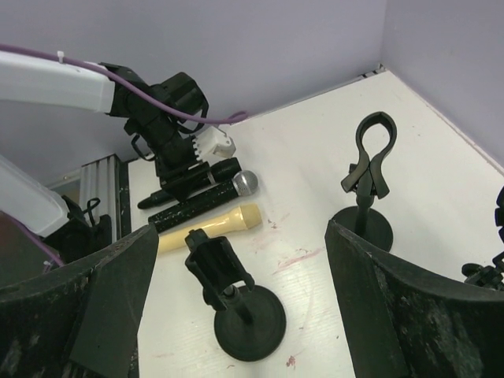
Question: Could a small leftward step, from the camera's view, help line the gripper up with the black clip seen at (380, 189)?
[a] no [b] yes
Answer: [a]

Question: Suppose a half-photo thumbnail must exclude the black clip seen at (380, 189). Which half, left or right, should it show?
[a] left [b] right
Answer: [a]

